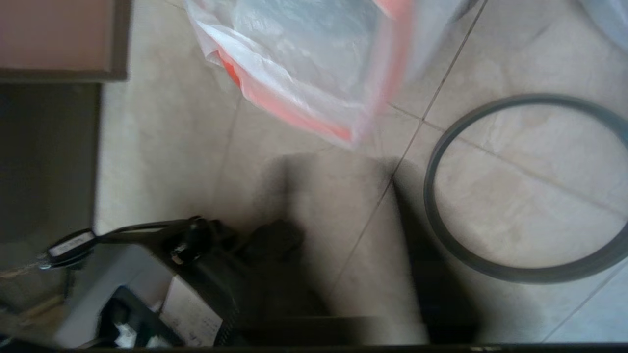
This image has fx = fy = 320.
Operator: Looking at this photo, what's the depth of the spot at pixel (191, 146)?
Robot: ~0.644 meters
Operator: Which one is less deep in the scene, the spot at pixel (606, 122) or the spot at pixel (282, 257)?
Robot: the spot at pixel (606, 122)
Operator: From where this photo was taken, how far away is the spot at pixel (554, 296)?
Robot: ~0.430 meters
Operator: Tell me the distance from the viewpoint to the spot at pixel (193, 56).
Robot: ~0.585 meters
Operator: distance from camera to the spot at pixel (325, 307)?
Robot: ~0.586 meters
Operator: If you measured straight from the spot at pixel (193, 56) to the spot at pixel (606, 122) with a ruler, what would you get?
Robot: ~0.633 meters
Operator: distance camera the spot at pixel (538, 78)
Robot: ~0.374 meters
